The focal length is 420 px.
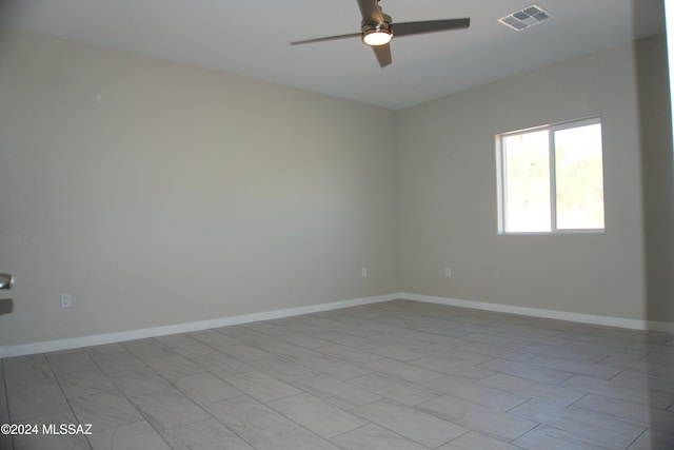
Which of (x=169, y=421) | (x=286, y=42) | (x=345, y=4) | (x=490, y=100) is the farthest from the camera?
(x=490, y=100)

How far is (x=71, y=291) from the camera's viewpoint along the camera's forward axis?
3658mm

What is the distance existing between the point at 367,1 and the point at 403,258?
4.43m

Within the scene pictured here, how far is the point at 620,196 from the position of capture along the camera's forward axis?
13.4 ft

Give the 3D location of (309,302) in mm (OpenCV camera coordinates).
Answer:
(-350, 979, 5238)

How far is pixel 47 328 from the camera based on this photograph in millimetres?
3543

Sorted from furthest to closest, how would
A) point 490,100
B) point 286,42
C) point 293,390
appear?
point 490,100 > point 286,42 > point 293,390

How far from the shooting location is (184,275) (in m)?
4.29

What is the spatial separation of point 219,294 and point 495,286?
327cm

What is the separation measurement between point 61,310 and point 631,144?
5.46 m

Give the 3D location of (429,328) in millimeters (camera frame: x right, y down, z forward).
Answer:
(938, 1051, 4246)

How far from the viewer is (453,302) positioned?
5562 mm

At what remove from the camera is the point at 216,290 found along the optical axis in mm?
4484

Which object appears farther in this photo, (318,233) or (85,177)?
(318,233)

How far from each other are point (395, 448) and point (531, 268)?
3581mm

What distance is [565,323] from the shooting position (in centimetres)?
436

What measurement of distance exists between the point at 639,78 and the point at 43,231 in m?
5.63

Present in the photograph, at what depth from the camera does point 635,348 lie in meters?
3.35

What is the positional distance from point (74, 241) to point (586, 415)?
13.2 ft

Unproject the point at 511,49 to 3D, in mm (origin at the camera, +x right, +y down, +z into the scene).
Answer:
(1742, -1757, 4168)

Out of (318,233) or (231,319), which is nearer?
(231,319)

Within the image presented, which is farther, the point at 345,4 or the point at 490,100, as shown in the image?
the point at 490,100

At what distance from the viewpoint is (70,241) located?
3.67 meters
